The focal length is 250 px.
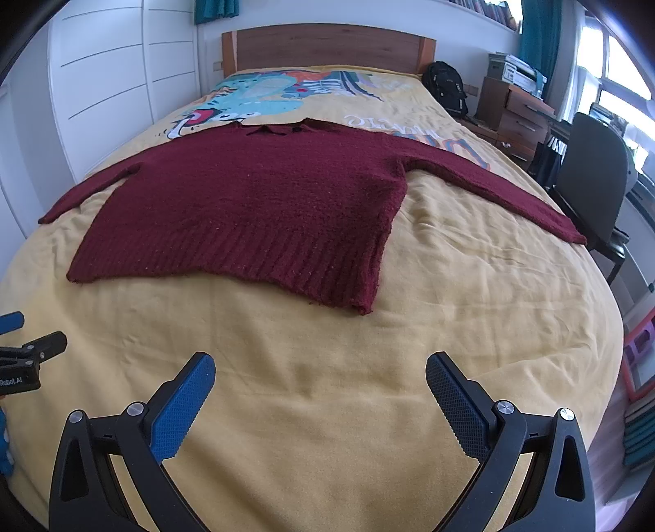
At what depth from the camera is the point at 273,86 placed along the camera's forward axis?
3.362 feet

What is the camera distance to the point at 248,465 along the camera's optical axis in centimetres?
12.4

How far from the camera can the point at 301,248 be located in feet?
0.781

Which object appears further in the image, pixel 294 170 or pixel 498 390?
pixel 294 170

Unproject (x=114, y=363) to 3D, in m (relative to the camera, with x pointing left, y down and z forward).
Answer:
(0.197, 0.080, 0.169)

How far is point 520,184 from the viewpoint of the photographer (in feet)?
1.398

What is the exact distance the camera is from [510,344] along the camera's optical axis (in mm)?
183

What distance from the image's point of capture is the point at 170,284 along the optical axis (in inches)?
8.58

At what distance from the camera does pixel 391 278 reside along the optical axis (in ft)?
0.743

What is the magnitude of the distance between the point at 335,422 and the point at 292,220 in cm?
19.7

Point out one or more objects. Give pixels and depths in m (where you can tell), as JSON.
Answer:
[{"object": "wooden headboard", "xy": [328, 41]}, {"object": "dark chair", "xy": [590, 172]}, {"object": "black backpack", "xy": [446, 88], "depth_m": 1.178}]

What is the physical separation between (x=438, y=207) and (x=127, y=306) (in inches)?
15.25

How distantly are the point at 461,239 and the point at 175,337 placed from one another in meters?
0.319

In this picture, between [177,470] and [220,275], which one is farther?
[220,275]

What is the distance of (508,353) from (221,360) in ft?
0.811

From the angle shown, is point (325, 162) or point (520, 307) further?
point (325, 162)

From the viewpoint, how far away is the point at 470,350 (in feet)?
0.598

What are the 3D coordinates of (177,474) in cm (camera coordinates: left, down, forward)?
(10.0, 13.4, 11.3)
